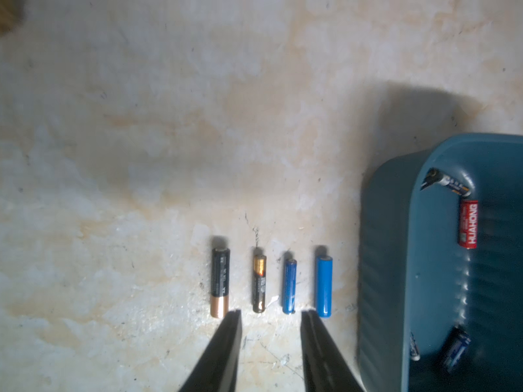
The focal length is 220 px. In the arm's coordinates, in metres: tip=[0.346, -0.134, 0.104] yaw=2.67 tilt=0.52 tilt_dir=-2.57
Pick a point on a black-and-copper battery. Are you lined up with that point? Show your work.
Black-and-copper battery: at (220, 272)
Spot straight below the gripper: (248, 259)
Gap right in the picture ≈ -0.023 m
Gap up in the picture ≈ -0.004 m
Picture right, in the arm's axes = (cos(yaw), sin(yaw)) = (cos(2.67), sin(2.67)) = (-0.891, 0.454)
Picture up, in the arm's axes = (-sin(yaw), cos(yaw)) = (-0.454, -0.891)
Move = gap right × picture right + gap up × picture up = -0.023 × (-0.891, 0.454) + (-0.004) × (-0.454, -0.891) = (0.022, -0.007) m
New position = tip + move = (0.346, -0.134) + (0.022, -0.007) = (0.368, -0.141) m
Length of the move = √(0.022² + (-0.007)²) = 0.023 m
Lined up (within 0.02 m)? 0.023 ≥ 0.02, so no
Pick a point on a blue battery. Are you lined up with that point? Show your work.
Blue battery: at (325, 262)
Spot straight below the gripper: (248, 259)
Gap right in the picture ≈ 0.064 m
Gap up in the picture ≈ -0.004 m
Picture right, in the arm's axes = (cos(yaw), sin(yaw)) = (cos(2.67), sin(2.67)) = (-0.891, 0.454)
Picture up, in the arm's axes = (-sin(yaw), cos(yaw)) = (-0.454, -0.891)
Move = gap right × picture right + gap up × picture up = 0.064 × (-0.891, 0.454) + (-0.004) × (-0.454, -0.891) = (-0.055, 0.033) m
New position = tip + move = (0.346, -0.134) + (-0.055, 0.033) = (0.291, -0.101) m
Length of the move = √((-0.055)² + 0.033²) = 0.064 m
Lined up (within 0.02 m)? 0.064 ≥ 0.02, so no
